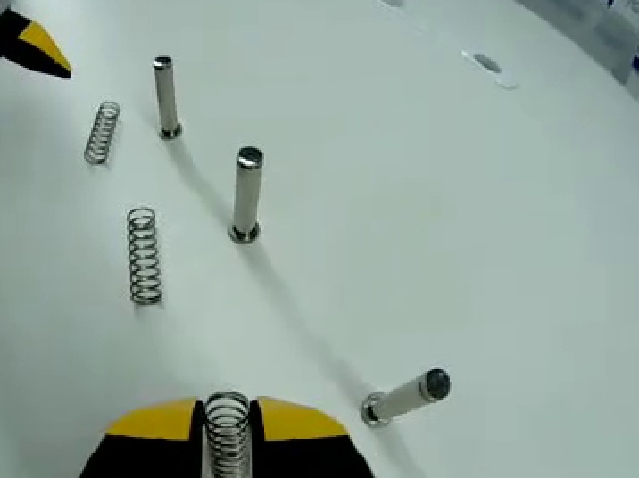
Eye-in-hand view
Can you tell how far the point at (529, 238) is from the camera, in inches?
The camera is 10.0 in from the point at (529, 238).
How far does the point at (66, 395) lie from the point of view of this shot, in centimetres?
Close to 13.4 cm.
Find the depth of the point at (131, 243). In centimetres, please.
18.4 cm.
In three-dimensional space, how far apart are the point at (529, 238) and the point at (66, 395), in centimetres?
Looks like 30.6 cm.
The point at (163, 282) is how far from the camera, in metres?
That's 0.178 m.
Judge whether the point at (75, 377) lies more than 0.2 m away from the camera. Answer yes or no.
no
